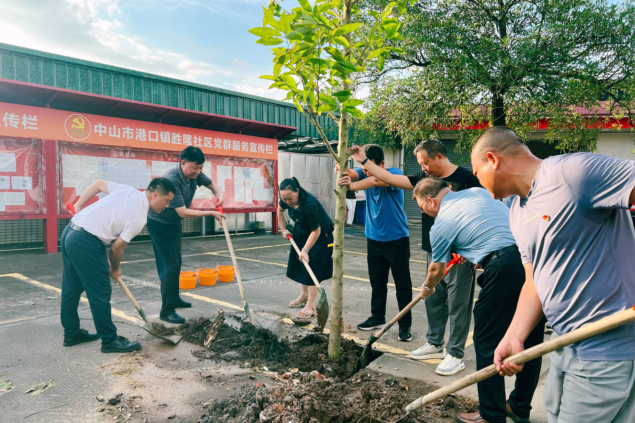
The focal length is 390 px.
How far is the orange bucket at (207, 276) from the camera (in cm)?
624.6
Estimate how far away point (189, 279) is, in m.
6.020
